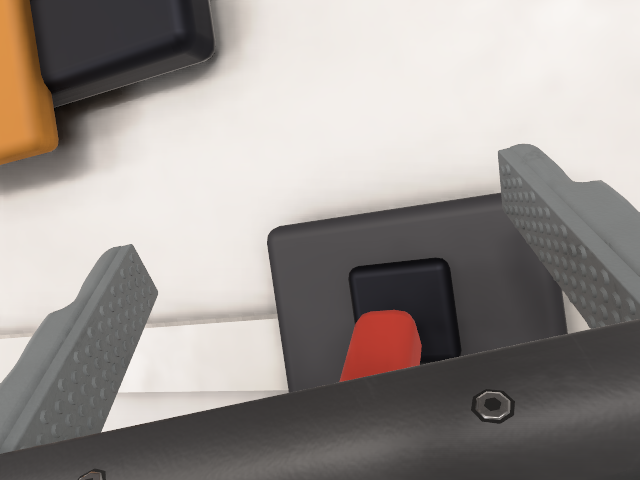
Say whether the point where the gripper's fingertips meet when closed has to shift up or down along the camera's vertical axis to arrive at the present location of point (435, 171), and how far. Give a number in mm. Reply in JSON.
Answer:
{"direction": "up", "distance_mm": 30}

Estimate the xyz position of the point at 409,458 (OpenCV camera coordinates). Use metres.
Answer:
(0.010, 0.024, 0.054)

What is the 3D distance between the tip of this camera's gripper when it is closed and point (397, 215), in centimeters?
9.4

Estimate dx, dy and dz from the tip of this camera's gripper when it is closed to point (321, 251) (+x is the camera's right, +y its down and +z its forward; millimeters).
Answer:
(2, 10, 99)

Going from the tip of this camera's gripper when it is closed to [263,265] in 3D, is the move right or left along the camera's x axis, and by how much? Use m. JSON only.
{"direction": "left", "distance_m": 0.032}

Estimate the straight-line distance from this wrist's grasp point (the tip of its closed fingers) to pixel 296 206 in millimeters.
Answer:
131

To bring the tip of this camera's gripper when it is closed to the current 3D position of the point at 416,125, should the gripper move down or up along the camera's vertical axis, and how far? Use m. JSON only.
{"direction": "up", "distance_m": 0.054}

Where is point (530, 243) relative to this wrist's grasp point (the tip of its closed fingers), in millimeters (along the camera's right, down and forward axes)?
(56, 5, -22)

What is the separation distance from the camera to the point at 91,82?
0.973 ft

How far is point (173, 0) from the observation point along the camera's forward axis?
263 millimetres

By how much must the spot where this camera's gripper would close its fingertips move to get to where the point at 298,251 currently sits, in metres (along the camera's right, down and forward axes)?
(-0.010, 0.010, 0.104)

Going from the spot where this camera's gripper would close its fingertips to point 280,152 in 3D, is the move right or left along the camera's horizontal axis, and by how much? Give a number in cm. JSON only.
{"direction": "left", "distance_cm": 2.1}

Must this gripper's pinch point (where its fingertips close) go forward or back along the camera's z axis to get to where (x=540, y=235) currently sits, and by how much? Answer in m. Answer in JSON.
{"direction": "back", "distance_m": 0.031}

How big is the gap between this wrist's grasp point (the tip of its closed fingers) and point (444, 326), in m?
0.104

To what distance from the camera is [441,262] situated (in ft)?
0.747

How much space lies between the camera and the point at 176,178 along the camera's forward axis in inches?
12.24

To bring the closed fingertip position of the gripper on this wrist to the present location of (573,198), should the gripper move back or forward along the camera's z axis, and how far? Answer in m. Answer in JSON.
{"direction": "back", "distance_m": 0.043}

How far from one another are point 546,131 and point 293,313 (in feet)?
0.495

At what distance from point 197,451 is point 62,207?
0.332 m

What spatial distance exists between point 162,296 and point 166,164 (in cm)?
8.4
